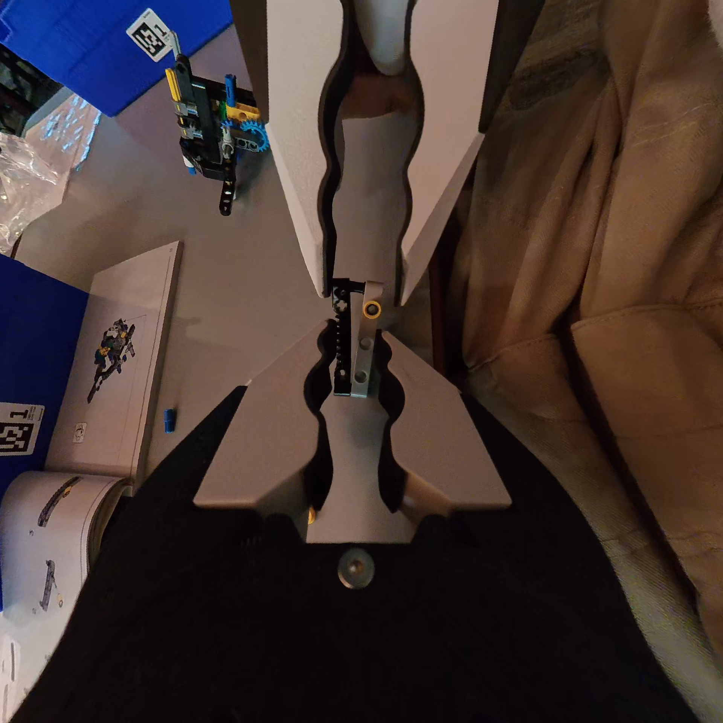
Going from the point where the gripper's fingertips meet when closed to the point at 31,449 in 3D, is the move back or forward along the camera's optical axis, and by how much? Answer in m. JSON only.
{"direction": "forward", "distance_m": 0.098}

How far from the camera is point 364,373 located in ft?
0.47

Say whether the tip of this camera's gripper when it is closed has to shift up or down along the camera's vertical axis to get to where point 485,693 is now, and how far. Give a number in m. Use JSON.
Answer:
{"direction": "down", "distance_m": 0.056}

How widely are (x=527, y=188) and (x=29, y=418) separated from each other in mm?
394

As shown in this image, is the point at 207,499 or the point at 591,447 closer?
the point at 207,499

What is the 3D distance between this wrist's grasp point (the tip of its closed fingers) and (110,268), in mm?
289

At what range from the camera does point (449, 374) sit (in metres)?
0.15

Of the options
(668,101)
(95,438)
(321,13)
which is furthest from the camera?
(95,438)

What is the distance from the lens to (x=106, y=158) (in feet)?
1.21

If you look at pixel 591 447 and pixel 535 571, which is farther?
pixel 591 447

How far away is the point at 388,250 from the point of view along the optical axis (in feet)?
0.55

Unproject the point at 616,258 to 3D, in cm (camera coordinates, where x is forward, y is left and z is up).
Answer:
(11.2, -9.4, 3.8)

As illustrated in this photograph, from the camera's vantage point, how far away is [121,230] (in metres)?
0.31

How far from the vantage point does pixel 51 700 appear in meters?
0.04

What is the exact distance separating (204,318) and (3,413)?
180 millimetres

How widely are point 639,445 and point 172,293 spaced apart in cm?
29.3

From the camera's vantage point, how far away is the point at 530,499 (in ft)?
0.21

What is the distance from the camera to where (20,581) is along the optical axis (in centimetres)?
21.3

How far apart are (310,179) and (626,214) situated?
0.386ft

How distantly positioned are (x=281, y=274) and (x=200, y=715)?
193 millimetres

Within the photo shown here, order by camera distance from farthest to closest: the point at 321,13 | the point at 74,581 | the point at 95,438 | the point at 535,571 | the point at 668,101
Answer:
the point at 95,438 → the point at 74,581 → the point at 668,101 → the point at 321,13 → the point at 535,571

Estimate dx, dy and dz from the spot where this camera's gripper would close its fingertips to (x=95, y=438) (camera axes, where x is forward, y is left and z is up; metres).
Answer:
(0.083, 0.207, -0.075)

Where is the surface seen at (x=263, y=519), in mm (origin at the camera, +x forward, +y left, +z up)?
(63, 20, -33)

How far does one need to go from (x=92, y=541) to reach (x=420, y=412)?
0.22 metres

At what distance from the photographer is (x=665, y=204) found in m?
0.11

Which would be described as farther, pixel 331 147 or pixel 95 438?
pixel 95 438

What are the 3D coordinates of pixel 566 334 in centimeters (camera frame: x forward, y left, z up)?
(13.2, -9.0, 1.2)
